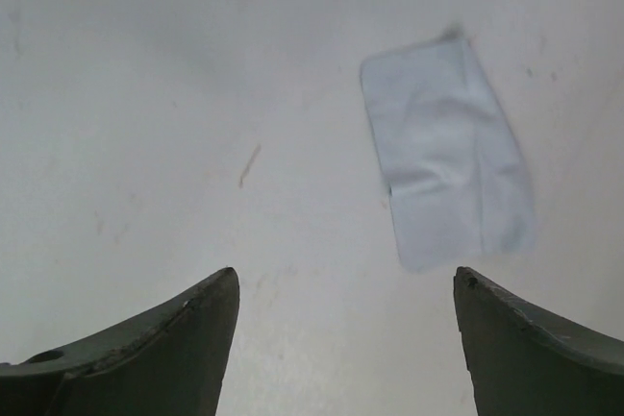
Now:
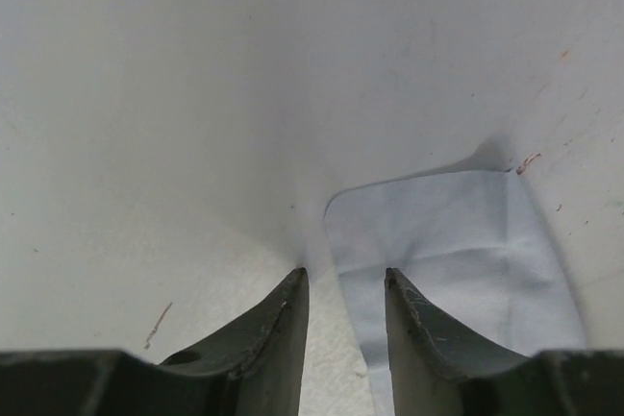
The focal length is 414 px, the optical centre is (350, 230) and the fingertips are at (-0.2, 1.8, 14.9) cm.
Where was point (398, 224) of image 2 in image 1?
[403, 81]
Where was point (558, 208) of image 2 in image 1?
[492, 70]
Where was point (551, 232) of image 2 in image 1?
[490, 85]
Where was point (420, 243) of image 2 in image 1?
[417, 93]
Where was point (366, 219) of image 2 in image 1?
[385, 76]
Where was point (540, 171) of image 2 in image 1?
[479, 46]
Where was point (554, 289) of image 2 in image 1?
[497, 121]
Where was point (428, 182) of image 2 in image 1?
[419, 52]
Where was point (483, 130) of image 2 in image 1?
[444, 18]
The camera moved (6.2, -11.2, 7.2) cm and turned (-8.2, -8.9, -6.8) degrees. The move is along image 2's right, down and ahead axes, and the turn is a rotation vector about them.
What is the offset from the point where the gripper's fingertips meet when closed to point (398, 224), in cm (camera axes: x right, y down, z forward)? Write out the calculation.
In image 1: (403, 81)
Lens distortion: small
Corrected for the turn = (403, 81) rotated by (8.2, 8.9, 6.8) degrees = (499, 15)
Parallax in y = 15 - 224 = -209 px
Pixels from centre = 15 - 230 = -215 px
Depth = (focal length * move down - pixels from centre * move ahead) / parallax = (414 * (-11.2) - (-215) * 7.2) / (-209) = (-4636.8 - (-1548)) / (-209) = -3088.8 / (-209) = 14.8 cm
Right of the camera = (x - centre x) * depth / focal length = (398 - 350) * 14.8 / 414 = 1.7 cm
Down from the camera = (y - centre y) * depth / focal length = (224 - 230) * 14.8 / 414 = -0.2 cm
From the fingertips = (right, down, depth) - fingertips = (1.7, -0.2, 14.8) - (-0.2, 1.8, 14.9) = (1.9, -2.0, -0.1) cm
Is that point where the fingertips would close? maybe
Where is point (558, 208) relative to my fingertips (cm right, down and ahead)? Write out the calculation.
In image 1: (492, 70)
Lens distortion: small
Corrected for the turn = (492, 70) rotated by (8.2, 8.9, 6.8) degrees = (607, 7)
Parallax in y = 7 - 208 = -201 px
Pixels from centre = 7 - 230 = -223 px
Depth = (focal length * move down - pixels from centre * move ahead) / parallax = (414 * (-11.2) - (-223) * 7.2) / (-201) = (-4636.8 - (-1605.6)) / (-201) = -3031.2 / (-201) = 15.1 cm
Right of the camera = (x - centre x) * depth / focal length = (558 - 350) * 15.1 / 414 = 7.6 cm
Down from the camera = (y - centre y) * depth / focal length = (208 - 230) * 15.1 / 414 = -0.8 cm
From the fingertips = (right, down, depth) - fingertips = (7.6, -0.8, 15.1) - (-0.2, 1.8, 14.9) = (7.8, -2.6, 0.2) cm
Is that point where the fingertips would close? no
